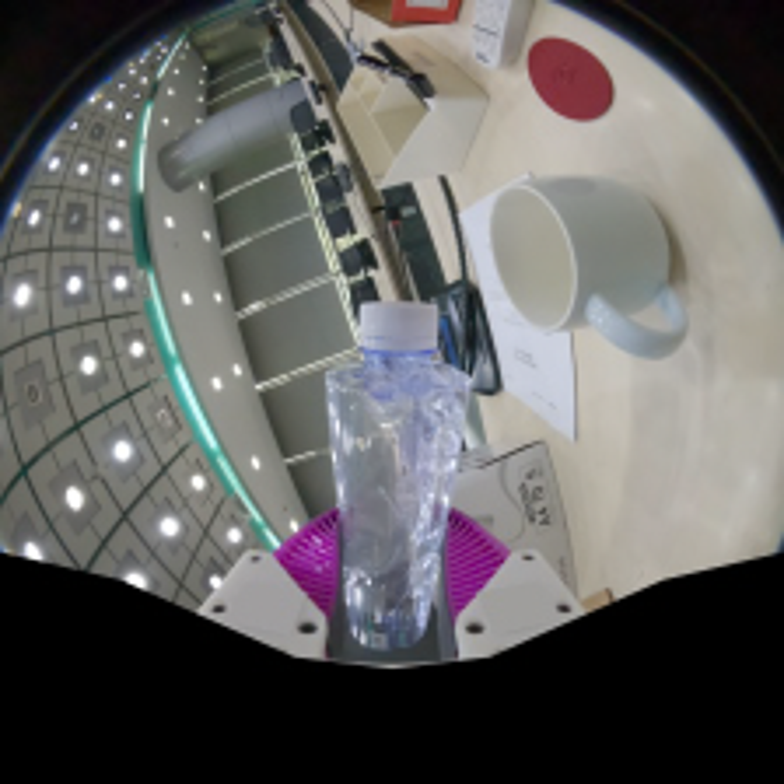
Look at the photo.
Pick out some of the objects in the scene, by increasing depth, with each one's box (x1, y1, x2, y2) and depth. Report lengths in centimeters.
white mug: [490, 178, 690, 360]; 9.9 cm
white paper sheet: [462, 189, 578, 441]; 35.7 cm
gray cardboard box: [452, 441, 578, 595]; 38.3 cm

